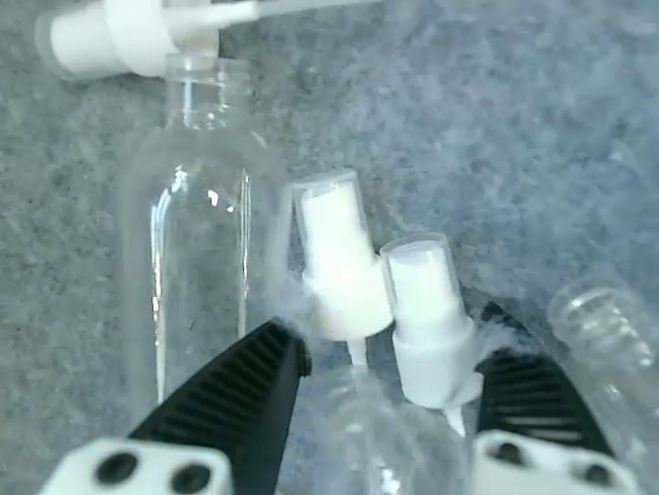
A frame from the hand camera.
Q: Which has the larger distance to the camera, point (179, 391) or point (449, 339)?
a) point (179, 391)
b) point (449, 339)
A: b)
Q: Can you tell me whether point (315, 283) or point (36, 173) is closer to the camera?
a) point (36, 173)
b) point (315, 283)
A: b)
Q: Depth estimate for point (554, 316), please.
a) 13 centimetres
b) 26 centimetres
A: a)
